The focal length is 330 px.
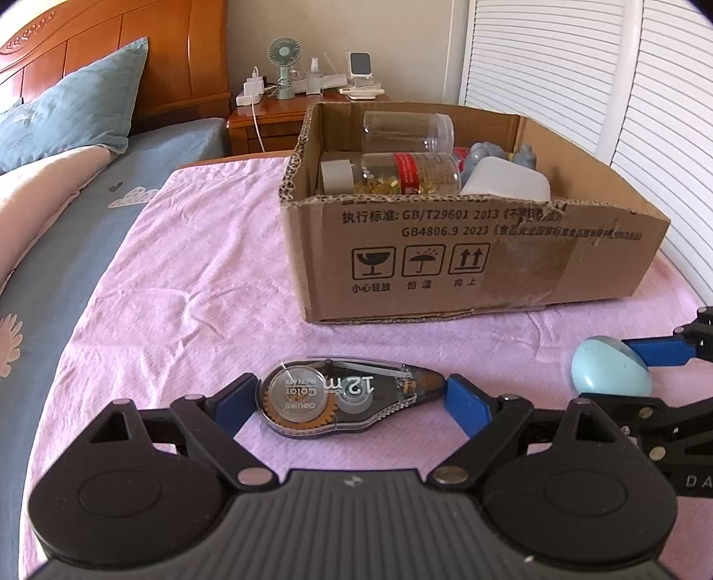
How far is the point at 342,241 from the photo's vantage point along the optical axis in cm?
14.5

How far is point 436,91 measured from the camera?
1.089 metres

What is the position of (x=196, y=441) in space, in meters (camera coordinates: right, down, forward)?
(-0.039, 0.035, 0.071)

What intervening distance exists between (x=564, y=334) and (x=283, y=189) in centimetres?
18.5

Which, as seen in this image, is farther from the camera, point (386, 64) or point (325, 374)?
point (386, 64)

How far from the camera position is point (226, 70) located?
0.776 m

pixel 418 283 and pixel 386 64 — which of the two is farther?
pixel 386 64

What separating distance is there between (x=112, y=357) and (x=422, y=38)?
1.318 meters

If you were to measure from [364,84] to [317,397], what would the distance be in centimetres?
102.5

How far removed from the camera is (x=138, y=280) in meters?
0.211

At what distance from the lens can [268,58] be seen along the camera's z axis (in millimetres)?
895

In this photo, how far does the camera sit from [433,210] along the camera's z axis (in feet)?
0.448

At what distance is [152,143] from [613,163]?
1.073m

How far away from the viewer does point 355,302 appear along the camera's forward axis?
0.563 ft

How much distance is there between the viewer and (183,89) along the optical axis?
77.0 centimetres

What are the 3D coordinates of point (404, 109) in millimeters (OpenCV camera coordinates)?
(55, -206, 317)

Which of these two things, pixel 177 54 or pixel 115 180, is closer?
pixel 115 180

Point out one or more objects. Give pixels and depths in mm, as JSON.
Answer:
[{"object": "brown cardboard box", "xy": [468, 263], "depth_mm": 160}, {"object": "tape dispenser", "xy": [343, 397], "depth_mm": 137}, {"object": "pink ribbed cloth", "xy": [187, 277], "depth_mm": 213}]
